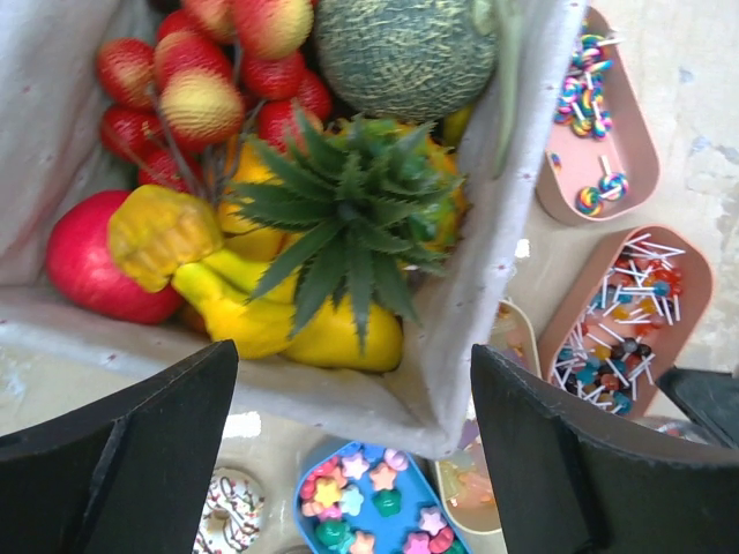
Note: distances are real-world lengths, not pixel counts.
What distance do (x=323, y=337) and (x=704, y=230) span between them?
0.395 meters

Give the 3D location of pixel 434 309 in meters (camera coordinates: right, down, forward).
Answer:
(0.033, 0.017, 0.257)

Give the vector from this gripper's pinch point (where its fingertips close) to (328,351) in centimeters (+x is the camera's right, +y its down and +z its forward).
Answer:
(-2.7, 2.7, 17.7)

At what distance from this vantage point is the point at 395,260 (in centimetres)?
19.2

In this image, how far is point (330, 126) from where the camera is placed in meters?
0.289

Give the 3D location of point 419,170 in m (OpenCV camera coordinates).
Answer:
(0.021, -0.055, 0.225)

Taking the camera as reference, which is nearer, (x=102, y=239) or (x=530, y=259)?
(x=102, y=239)

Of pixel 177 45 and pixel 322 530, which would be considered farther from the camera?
pixel 322 530

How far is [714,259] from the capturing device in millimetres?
445

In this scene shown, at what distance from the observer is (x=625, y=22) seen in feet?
1.424

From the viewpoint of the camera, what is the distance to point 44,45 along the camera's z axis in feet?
0.666

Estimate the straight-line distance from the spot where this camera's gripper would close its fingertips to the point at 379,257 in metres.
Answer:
0.060

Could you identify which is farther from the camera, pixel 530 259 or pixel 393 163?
pixel 530 259

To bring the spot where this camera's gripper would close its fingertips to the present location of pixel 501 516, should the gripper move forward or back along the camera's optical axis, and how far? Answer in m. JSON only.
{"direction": "back", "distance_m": 0.034}

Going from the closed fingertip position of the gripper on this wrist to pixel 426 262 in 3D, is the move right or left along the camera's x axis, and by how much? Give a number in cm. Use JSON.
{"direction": "right", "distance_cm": 3.1}

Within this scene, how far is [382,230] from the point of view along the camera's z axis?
167mm

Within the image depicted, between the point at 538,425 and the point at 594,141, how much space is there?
405mm

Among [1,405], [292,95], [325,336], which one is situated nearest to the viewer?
[292,95]

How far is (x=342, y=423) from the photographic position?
207 millimetres

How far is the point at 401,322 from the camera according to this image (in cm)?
35.5

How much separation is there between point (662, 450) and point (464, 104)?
0.257 metres

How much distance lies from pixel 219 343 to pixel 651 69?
1.613 feet

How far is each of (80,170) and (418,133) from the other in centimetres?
19.9

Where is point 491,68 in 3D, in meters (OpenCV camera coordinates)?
(0.070, -0.130, 0.273)

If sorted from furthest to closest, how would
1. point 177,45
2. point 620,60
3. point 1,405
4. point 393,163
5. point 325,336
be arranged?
1. point 620,60
2. point 1,405
3. point 325,336
4. point 177,45
5. point 393,163

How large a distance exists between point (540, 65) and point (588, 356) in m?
0.274

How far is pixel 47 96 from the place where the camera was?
0.211 meters
